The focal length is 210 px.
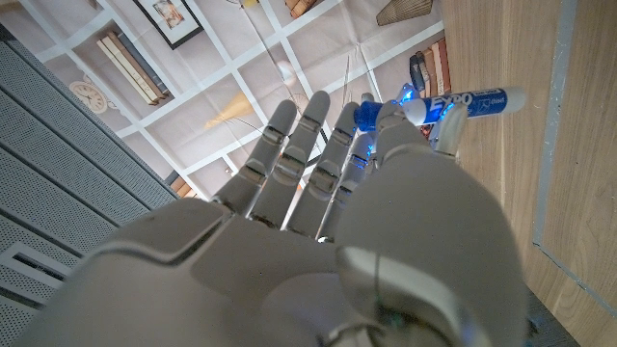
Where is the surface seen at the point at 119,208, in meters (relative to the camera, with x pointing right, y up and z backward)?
(-1.053, -0.139, -1.172)

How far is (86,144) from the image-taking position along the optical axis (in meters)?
1.144

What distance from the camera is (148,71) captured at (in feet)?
1.717

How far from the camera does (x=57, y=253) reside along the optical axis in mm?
906

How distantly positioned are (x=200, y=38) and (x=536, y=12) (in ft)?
1.986

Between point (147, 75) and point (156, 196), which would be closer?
point (147, 75)

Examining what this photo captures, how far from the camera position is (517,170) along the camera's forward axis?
463 mm

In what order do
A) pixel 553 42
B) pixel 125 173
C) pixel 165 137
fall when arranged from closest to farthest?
pixel 553 42 → pixel 165 137 → pixel 125 173

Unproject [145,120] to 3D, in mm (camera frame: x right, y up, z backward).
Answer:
(-451, 150, -580)

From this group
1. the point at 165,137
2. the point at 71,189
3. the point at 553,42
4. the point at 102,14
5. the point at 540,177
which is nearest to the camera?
the point at 553,42

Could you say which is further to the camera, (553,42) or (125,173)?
(125,173)

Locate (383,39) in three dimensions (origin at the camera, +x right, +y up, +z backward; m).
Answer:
(0.166, 0.307, -0.502)

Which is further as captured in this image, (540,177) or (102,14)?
(102,14)

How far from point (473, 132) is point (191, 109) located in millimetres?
740

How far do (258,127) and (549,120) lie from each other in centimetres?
58.7

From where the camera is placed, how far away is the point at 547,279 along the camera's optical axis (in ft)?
1.734

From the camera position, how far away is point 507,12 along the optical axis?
1.109ft

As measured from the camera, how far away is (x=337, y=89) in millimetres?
552

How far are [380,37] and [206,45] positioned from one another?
0.404 m

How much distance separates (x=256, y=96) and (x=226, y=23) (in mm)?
153

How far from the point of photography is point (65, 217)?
0.965 meters

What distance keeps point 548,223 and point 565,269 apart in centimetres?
10.6

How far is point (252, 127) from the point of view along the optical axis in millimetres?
594
